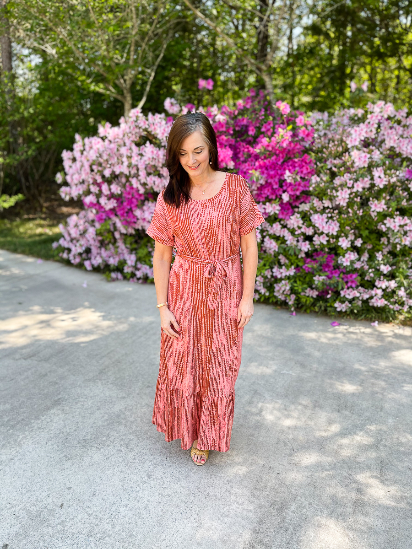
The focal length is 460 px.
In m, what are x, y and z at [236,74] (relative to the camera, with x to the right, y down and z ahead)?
(0.58, -3.81, 8.70)

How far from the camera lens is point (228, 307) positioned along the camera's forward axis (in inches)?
86.9

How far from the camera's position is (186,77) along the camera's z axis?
8883 mm

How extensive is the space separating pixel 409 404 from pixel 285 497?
3.77ft

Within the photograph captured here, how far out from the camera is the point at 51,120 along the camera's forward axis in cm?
812

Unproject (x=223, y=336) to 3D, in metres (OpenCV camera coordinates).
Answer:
(0.09, 0.30, 2.23)

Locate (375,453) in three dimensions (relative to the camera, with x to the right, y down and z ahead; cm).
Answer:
(89, 94, 240)

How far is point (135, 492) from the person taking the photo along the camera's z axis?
2158 mm

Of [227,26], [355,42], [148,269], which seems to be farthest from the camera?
[355,42]

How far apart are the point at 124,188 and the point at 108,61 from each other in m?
1.92

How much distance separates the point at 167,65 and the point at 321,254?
18.1ft

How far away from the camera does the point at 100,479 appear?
2236 millimetres

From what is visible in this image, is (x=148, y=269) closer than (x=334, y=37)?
Yes

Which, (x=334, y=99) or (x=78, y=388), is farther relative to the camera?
(x=334, y=99)

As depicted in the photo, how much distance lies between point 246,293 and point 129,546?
3.90ft

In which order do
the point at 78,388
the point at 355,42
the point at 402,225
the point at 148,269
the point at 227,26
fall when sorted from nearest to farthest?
the point at 78,388
the point at 402,225
the point at 148,269
the point at 227,26
the point at 355,42

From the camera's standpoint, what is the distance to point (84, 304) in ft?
15.1

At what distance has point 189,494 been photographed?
214 centimetres

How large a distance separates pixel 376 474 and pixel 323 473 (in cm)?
25

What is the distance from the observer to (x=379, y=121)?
15.2 feet

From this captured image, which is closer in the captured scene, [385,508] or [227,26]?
[385,508]

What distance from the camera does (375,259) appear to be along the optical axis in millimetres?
4156

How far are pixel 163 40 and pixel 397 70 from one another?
514 centimetres
